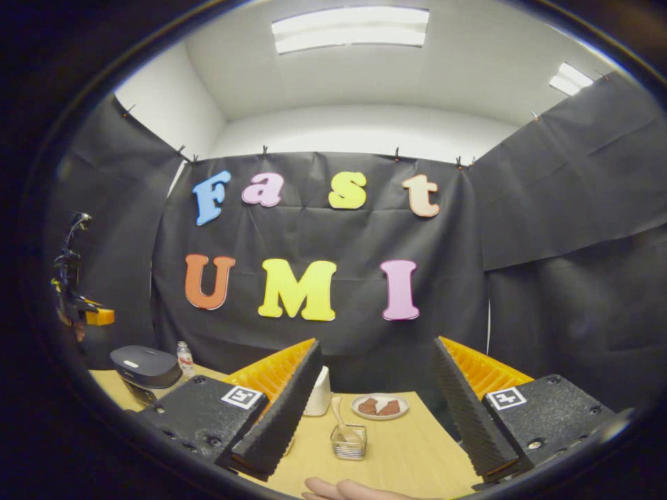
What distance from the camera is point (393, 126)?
161.8 cm

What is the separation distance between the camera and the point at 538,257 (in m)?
0.61

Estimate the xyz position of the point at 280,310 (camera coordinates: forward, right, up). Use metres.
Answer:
(0.986, -0.253, -0.312)

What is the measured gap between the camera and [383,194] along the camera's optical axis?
1178mm

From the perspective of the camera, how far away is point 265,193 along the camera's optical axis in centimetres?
118.2

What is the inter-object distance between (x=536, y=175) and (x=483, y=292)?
2.295 feet

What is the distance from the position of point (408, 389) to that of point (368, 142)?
1872 mm

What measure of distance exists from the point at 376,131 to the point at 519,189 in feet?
4.22

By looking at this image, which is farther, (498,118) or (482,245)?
(498,118)

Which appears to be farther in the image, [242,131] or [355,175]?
[242,131]

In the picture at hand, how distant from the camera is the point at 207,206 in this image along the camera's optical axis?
117.5 cm

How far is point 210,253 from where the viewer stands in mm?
1083

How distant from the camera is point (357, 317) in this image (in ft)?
3.13

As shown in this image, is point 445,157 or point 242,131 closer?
point 445,157

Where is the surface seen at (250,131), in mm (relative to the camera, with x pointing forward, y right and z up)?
(1781, -860, 1271)

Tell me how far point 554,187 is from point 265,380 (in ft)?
3.50

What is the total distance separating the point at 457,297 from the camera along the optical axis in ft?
3.03

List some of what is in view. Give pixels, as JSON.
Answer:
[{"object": "chopstick holder", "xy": [349, 442]}]
